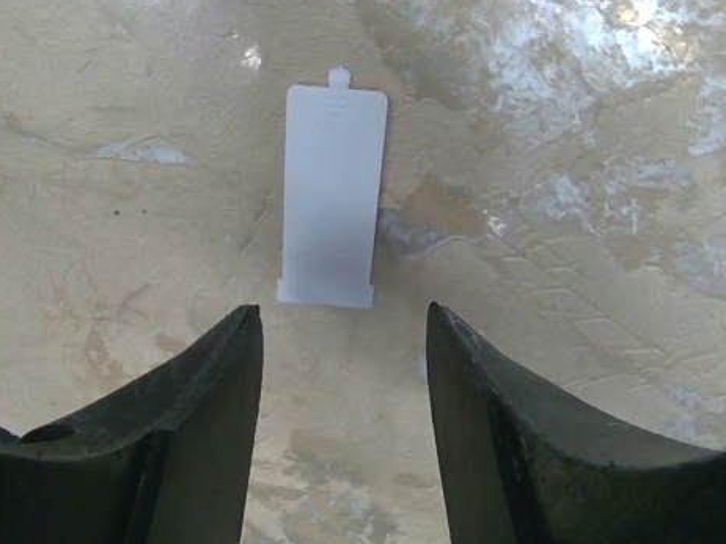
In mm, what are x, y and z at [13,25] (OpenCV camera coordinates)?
(-82, -57, 138)

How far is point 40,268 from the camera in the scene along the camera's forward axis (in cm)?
17.3

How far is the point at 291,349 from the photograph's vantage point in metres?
0.19

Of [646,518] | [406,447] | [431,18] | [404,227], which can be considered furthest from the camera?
[406,447]

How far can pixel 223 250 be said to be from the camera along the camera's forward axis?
0.17m

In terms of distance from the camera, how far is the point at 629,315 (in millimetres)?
177

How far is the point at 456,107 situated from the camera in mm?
147

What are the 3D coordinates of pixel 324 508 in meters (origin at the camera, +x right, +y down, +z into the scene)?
(-0.014, 0.084, 0.223)

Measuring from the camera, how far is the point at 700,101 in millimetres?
145

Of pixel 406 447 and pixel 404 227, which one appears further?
pixel 406 447

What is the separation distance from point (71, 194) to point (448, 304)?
10.7 cm

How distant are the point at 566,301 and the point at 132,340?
12.8 centimetres

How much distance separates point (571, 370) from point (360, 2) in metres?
0.12

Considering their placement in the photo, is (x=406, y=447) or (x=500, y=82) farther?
(x=406, y=447)

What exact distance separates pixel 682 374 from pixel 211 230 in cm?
14.5

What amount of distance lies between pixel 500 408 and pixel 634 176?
0.10 m

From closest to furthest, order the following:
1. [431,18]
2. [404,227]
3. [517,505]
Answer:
[517,505]
[431,18]
[404,227]

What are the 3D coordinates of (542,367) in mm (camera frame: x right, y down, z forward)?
(54, 28, 188)

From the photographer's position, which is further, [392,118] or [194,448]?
[392,118]

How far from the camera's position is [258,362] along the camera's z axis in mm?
138

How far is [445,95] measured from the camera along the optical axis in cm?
14.6

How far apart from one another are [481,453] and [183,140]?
0.11m

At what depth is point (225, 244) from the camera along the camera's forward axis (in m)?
0.17
